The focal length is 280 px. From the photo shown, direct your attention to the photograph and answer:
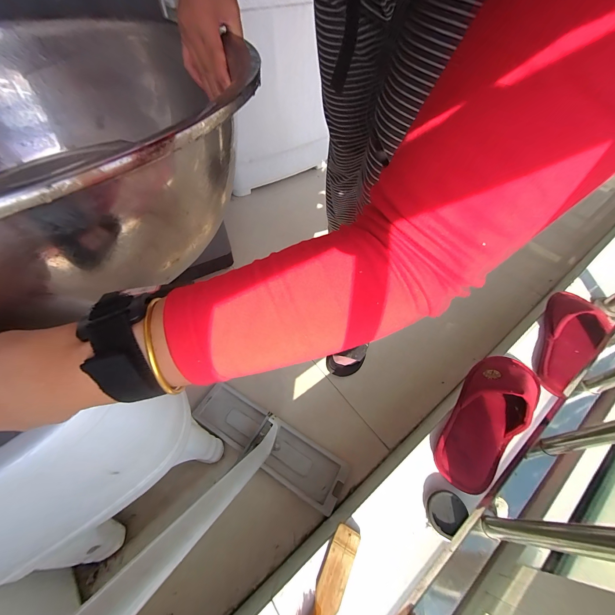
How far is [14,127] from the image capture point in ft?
1.482

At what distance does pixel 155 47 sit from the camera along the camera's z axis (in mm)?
417

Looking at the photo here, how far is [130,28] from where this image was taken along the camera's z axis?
402mm

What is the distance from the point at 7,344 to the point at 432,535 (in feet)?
1.742

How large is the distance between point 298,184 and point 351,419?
3.894 feet

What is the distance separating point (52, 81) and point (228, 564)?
961 mm

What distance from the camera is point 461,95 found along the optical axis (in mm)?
112

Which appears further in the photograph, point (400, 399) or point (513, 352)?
point (400, 399)

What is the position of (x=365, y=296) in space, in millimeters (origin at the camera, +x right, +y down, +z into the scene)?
(30, -6, 143)

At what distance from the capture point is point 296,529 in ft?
1.993

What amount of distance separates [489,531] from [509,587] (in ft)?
0.399

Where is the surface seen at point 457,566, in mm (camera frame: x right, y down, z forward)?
(148, 257, 273)

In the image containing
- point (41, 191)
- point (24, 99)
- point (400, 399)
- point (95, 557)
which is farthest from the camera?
point (400, 399)

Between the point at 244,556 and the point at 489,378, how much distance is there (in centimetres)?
62.8

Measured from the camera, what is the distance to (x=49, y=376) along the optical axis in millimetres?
144

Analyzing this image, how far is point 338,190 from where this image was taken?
29.46 inches

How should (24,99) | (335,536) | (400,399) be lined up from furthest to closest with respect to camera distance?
(400,399) > (24,99) > (335,536)

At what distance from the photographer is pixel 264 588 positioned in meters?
0.553

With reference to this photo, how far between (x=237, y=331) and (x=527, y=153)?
150mm

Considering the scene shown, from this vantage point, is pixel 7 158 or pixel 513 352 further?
pixel 513 352

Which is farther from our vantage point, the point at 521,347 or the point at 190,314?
the point at 521,347

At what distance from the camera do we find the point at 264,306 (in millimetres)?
145

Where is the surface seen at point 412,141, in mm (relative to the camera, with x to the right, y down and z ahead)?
(51, -80, 133)
